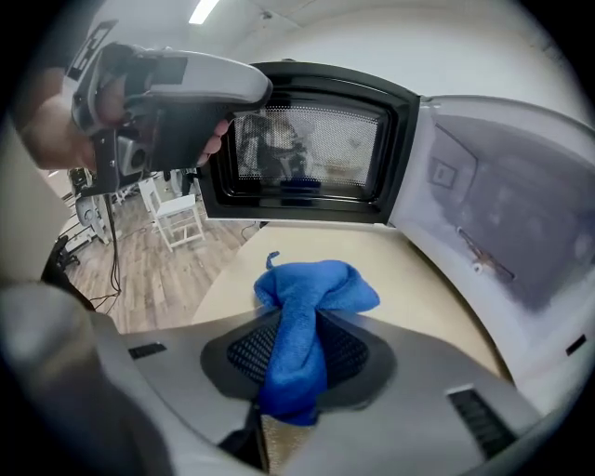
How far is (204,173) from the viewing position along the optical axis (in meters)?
0.189

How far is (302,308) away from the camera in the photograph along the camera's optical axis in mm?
95

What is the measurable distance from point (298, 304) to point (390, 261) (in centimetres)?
17.1

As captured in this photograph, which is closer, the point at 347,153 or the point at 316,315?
the point at 316,315

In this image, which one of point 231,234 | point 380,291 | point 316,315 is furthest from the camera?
point 231,234

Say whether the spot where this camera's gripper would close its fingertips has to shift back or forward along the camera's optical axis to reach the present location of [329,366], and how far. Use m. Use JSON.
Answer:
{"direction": "back", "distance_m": 0.025}

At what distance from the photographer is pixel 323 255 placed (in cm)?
19.9

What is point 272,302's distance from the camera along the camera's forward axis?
0.107m

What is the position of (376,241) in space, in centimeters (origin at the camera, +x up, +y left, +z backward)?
(-0.6, -13.8, -23.5)

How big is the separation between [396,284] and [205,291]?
4.049 feet

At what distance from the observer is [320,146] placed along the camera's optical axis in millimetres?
192

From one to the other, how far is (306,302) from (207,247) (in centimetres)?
161.6

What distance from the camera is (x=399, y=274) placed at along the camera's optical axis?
172 millimetres

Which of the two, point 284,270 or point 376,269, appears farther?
point 376,269

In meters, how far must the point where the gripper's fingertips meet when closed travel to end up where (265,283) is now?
0.029

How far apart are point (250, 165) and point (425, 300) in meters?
0.317

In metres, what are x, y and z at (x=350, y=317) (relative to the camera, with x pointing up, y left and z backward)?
(-0.054, -0.035, -0.085)

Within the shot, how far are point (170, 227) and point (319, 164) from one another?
7.394 ft

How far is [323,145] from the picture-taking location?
19.1 cm

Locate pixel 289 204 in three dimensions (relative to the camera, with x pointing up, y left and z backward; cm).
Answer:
(5.7, 1.8, -23.1)

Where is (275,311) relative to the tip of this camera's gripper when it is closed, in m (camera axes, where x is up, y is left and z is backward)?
(0.000, 0.011, 0.013)

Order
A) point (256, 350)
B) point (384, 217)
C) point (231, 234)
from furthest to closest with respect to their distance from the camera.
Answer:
1. point (231, 234)
2. point (384, 217)
3. point (256, 350)

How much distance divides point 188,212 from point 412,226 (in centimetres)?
265.5

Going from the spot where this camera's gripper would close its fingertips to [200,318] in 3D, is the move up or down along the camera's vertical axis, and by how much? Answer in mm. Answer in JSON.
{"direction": "down", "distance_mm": 26}

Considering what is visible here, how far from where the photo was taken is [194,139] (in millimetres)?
90

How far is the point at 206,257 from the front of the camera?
1239 millimetres
